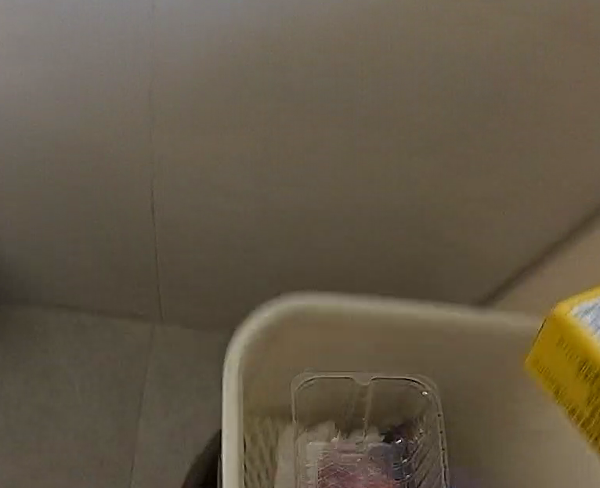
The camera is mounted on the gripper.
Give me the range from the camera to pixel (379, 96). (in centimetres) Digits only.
33.5
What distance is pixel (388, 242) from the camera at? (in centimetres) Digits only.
49.3
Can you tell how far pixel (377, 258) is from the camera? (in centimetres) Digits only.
52.1
